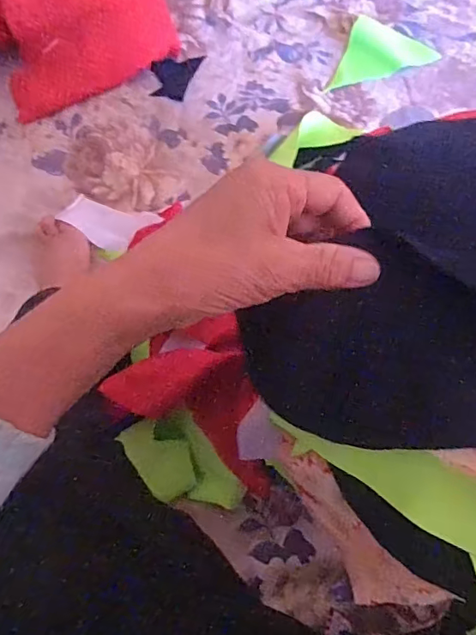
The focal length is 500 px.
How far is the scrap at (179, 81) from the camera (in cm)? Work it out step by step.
Edge pixels: (150, 67), (199, 67)
Actual size ≈ 7.6 cm
Apparent size = 199 − 150 = 49 px
Depth = focal length × actual size ÷ apparent size = 500 × 7.6 ÷ 49 = 77.6 cm
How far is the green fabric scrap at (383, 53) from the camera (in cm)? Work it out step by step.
Edge pixels: (328, 83), (441, 58)
Actual size ≈ 18.0 cm
Apparent size = √((441 − 328)² + (83 − 58)²) = 116 px
Depth = focal length × actual size ÷ apparent size = 500 × 18.0 ÷ 116 = 77.6 cm
